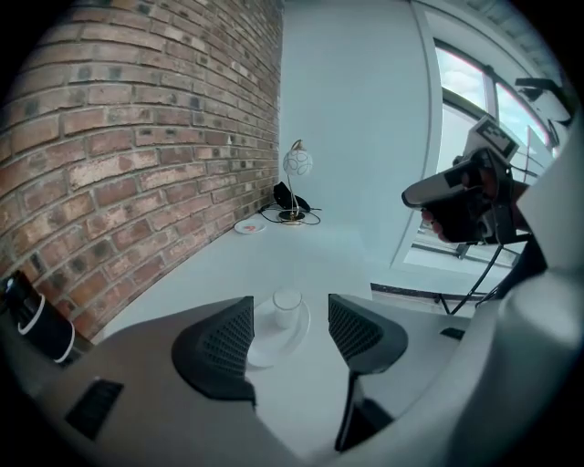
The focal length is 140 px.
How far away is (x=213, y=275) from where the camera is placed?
1.219ft

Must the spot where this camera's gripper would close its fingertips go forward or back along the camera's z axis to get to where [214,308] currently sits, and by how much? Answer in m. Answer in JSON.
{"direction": "back", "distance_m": 0.043}

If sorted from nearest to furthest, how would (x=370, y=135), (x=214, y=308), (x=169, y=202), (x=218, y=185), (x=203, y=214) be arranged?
(x=214, y=308), (x=169, y=202), (x=203, y=214), (x=218, y=185), (x=370, y=135)

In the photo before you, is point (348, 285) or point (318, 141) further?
point (318, 141)

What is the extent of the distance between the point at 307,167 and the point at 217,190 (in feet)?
1.264

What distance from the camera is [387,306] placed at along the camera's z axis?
63 millimetres

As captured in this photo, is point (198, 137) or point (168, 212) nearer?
point (168, 212)

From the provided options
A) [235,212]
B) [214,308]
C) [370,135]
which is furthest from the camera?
[370,135]

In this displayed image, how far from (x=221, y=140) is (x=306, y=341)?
691 millimetres

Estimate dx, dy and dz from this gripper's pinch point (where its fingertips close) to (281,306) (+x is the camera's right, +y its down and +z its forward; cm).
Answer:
(-2.6, 7.7, 11.0)

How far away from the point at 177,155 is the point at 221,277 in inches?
15.46

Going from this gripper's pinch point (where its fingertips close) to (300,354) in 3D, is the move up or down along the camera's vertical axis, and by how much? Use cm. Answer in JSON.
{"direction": "down", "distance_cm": 18.0}

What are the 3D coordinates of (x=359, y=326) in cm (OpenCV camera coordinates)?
(3.6, 5.2, 6.0)

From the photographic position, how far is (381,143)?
0.734m

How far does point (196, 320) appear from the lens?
0.171 feet

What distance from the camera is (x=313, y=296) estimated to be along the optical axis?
334mm

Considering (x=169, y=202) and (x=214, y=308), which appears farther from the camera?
(x=169, y=202)

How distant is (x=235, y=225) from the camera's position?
63.9 centimetres

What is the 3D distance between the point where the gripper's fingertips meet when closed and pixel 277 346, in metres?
0.204

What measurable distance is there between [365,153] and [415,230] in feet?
2.321

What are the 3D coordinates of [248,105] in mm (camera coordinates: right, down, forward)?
(-212, -616, 522)

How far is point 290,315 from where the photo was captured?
225mm

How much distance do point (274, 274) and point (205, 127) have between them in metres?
0.554

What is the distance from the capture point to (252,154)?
0.667 metres

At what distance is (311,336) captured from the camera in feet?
0.793

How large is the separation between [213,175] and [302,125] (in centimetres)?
74.0

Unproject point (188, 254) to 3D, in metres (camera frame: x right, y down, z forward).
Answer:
(-0.369, 0.085, 0.422)
